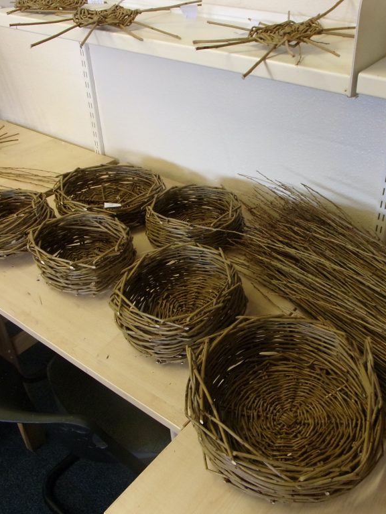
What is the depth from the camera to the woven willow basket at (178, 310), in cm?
111.6
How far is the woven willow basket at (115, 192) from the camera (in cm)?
153.7
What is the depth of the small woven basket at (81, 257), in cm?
125.1
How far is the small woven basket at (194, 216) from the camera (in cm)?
132.2
